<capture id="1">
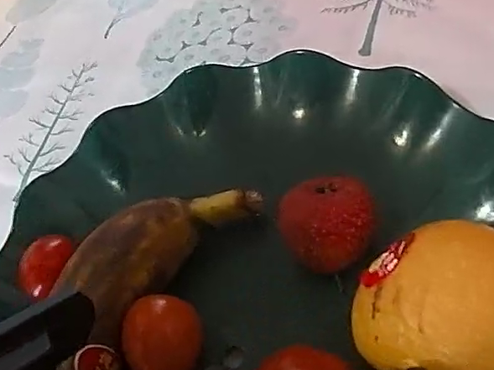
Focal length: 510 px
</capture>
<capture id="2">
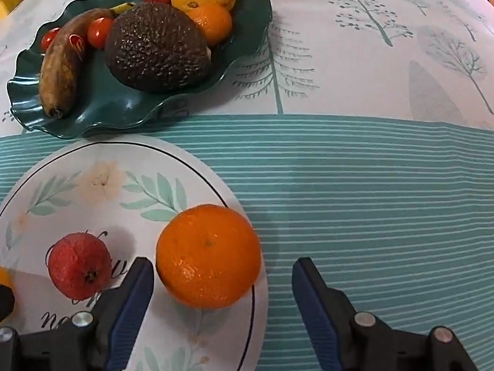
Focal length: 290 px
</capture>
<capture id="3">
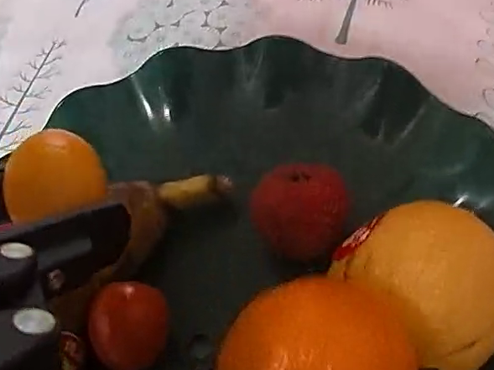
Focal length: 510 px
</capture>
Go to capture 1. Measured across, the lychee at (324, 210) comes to 3.2cm.
